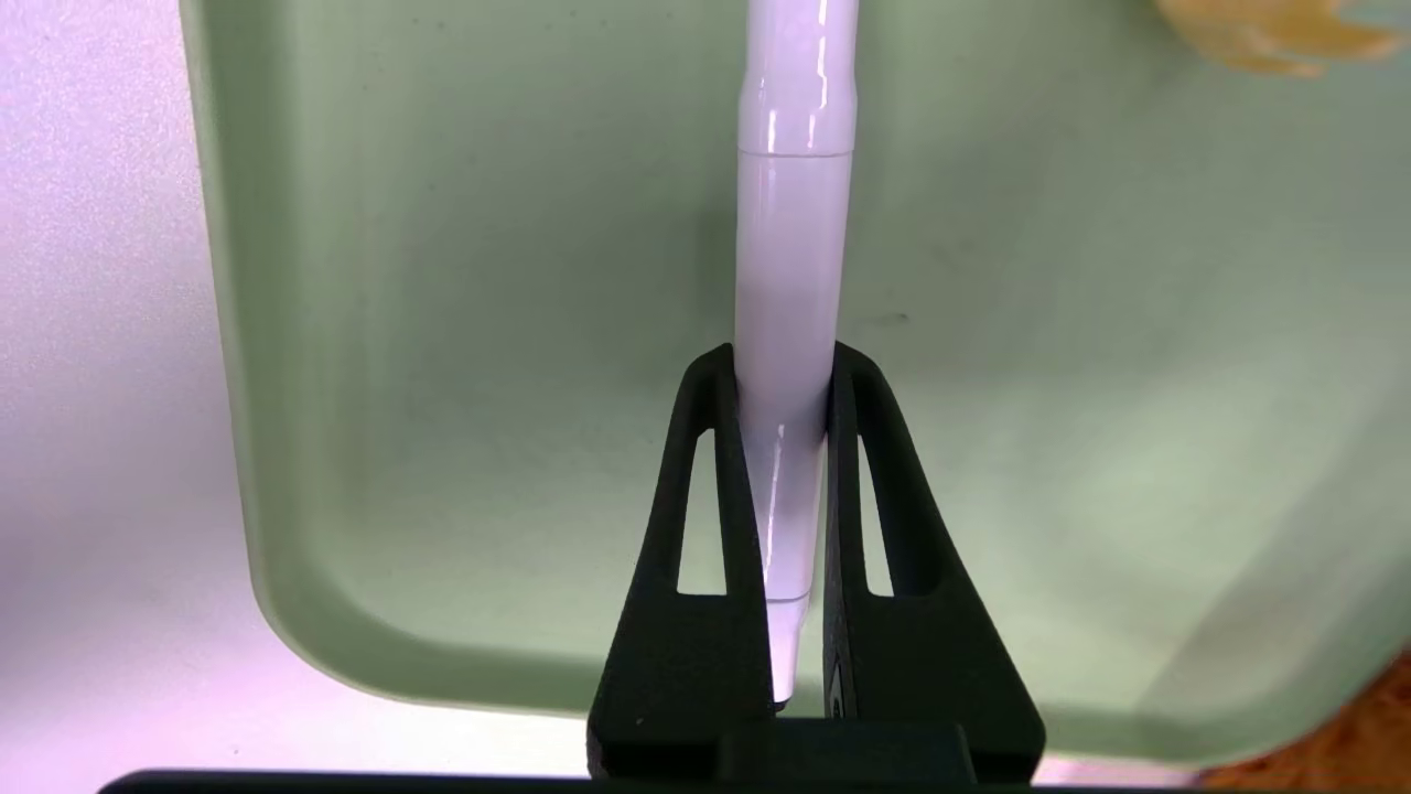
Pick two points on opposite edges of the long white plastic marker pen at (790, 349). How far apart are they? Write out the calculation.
Physical span ~ 1.5 cm
Edges: (734, 347), (832, 351)
Span in pixels = sqrt((832 - 734)**2 + (351 - 347)**2) = 98 px
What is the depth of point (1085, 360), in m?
0.142
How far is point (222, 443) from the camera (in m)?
0.138
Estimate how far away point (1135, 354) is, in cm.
14.3
